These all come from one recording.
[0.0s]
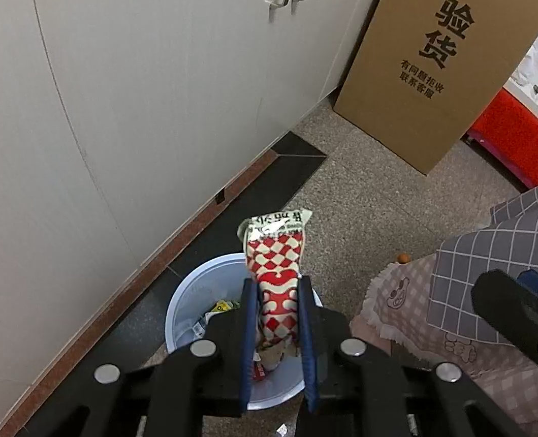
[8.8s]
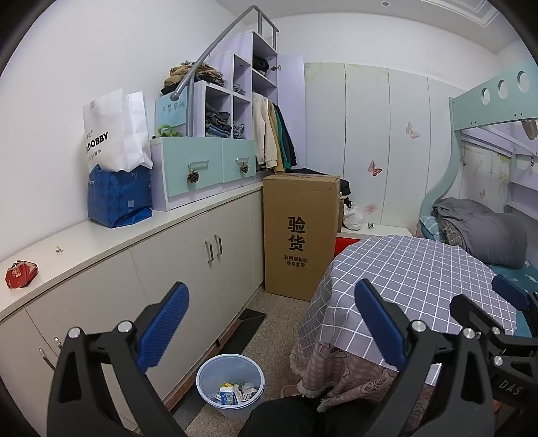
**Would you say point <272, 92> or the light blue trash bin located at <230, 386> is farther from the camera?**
point <272, 92>

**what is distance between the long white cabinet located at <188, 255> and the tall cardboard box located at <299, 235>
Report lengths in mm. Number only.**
715

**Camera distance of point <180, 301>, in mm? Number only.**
101

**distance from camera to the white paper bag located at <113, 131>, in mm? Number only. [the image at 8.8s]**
505

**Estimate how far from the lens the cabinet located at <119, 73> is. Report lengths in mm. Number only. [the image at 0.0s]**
280

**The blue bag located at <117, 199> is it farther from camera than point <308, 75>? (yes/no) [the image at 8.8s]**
no

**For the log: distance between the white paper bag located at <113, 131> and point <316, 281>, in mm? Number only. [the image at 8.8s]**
1361

